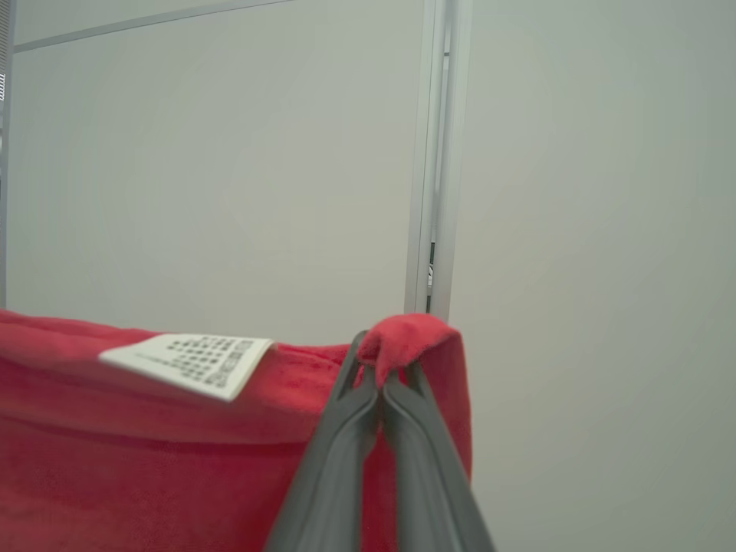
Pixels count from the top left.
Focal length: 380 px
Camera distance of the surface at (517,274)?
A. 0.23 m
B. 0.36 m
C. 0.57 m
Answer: C
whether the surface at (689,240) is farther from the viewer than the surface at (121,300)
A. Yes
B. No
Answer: B
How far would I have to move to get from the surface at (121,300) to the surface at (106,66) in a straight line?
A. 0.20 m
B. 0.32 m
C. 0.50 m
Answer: C
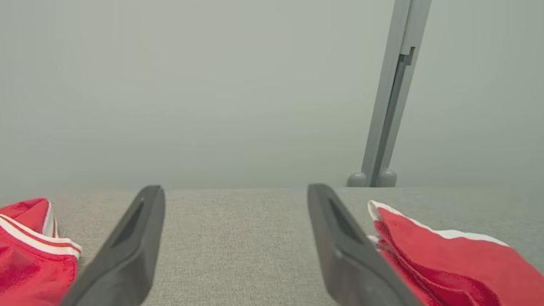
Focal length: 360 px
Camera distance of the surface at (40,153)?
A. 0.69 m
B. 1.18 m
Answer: A
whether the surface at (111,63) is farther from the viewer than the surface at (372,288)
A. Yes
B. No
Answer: A
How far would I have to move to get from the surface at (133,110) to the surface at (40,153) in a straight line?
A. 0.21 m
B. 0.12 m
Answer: A
